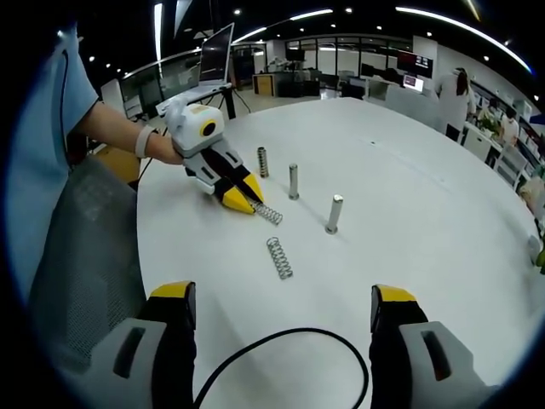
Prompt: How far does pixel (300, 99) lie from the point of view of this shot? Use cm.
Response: Pixel (300, 99) sits about 382.6 cm away.

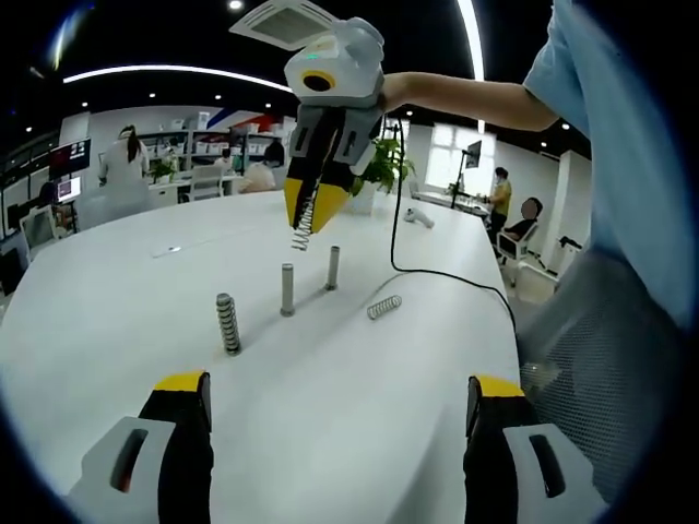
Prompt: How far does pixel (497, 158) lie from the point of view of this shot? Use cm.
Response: Pixel (497, 158) sits about 402.3 cm away.

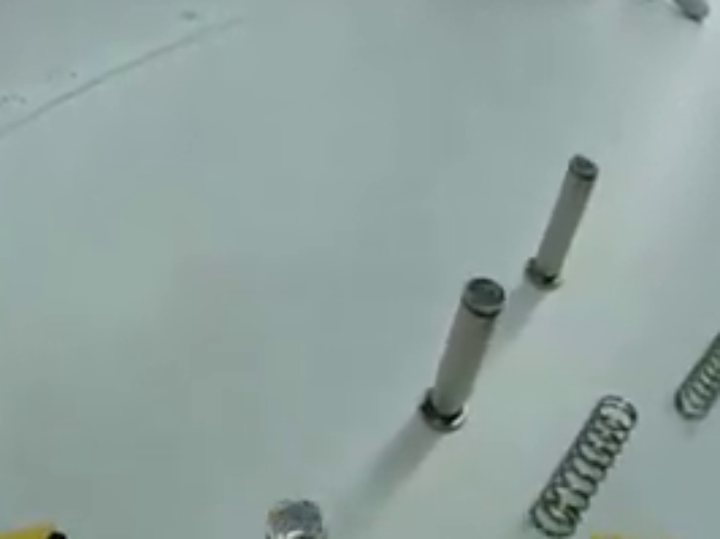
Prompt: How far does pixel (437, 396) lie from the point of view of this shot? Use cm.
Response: Pixel (437, 396) sits about 17.6 cm away.

